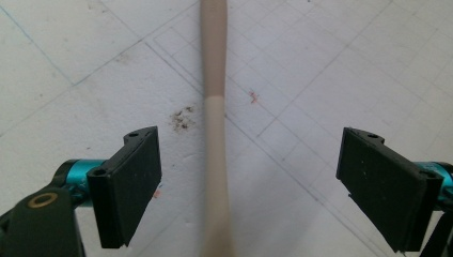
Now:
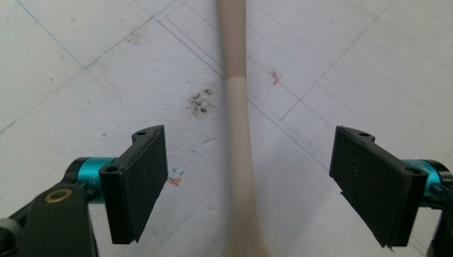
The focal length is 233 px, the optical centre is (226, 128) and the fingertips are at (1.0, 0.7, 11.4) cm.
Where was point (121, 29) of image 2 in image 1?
[111, 50]
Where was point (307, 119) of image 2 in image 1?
[282, 136]
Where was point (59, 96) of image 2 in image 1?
[47, 111]
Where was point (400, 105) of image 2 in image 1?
[369, 124]
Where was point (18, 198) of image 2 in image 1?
out of view
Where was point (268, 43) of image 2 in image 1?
[248, 65]
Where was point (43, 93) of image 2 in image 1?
[32, 108]
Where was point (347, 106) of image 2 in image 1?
[320, 124]
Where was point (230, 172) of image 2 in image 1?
[206, 185]
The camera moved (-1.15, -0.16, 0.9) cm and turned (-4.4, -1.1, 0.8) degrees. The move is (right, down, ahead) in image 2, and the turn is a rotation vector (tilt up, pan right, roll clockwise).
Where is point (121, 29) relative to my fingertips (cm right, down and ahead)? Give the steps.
Match in image 1: (111, 50)
Lens distortion: small
Without the rotation = (111, 50) rotated by (4.4, 1.1, -0.8) degrees = (112, 32)
Parallax in x = 112 − 121 = -9 px, too small to triangulate
Depth ≈ 17.4 cm
Right of the camera ≈ -8.0 cm
Down from the camera ≈ -7.5 cm
From the fingertips = (right, down, depth) − fingertips = (-8.0, -7.5, 17.4) − (1.0, 0.7, 11.4) = (-9.0, -8.2, 6.0) cm
Would closing now pinch that exact spot? no
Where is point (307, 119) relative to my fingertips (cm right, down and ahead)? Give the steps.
Match in image 1: (282, 136)
Lens distortion: small
Without the rotation = (282, 136) rotated by (4.4, 1.1, -0.8) degrees = (287, 117)
Parallax in x = 287 − 307 = -20 px
Pixels from centre = 287 − 226 = 61 px
Depth = (focal length × move right − pixels from centre × move ahead) ÷ parallax = (233 × (-1.15) − 61 × 0.9) ÷ (-20) = (-267.95 − 54.9) ÷ (-20) = -322.85 ÷ (-20) = 16.1 cm
Right of the camera = (x − centre x) × depth ÷ focal length = (307 − 226) × 16.1 ÷ 233 = 5.6 cm
Down from the camera = (y − centre y) × depth ÷ focal length = (119 − 128) × 16.1 ÷ 233 = -0.6 cm
From the fingertips = (right, down, depth) − fingertips = (5.6, -0.6, 16.1) − (1.0, 0.7, 11.4) = (4.6, -1.3, 4.7) cm
Would closing now pinch that exact spot? no
